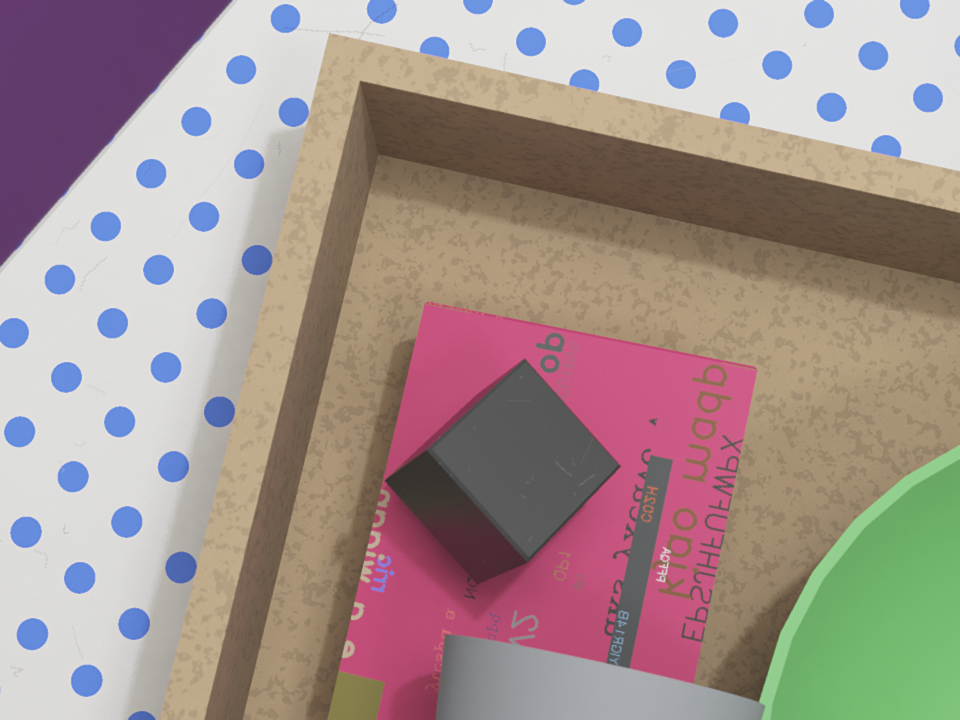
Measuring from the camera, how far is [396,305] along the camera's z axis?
1.447 ft

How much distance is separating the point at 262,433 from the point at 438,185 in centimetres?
11.5

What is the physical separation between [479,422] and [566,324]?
99mm

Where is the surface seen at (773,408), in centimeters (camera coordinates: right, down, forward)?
(8.7, 1.4, 43.8)

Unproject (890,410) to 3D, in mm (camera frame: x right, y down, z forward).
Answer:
(121, 15, 438)

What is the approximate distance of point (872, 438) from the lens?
43.7 cm

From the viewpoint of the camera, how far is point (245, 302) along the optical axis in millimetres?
444

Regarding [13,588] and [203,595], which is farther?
[13,588]

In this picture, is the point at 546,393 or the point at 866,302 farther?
the point at 866,302

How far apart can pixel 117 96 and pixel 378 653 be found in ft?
3.425

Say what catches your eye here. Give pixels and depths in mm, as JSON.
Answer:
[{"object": "cube", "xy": [503, 474], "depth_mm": 347}]

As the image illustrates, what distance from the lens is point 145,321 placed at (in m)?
0.443

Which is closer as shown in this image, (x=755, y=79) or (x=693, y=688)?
(x=693, y=688)

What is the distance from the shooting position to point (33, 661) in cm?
43.1

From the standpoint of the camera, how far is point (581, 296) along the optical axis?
0.442 metres

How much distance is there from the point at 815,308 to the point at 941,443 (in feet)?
0.177

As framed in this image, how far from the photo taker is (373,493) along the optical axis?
434 mm

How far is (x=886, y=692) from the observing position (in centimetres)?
39.7
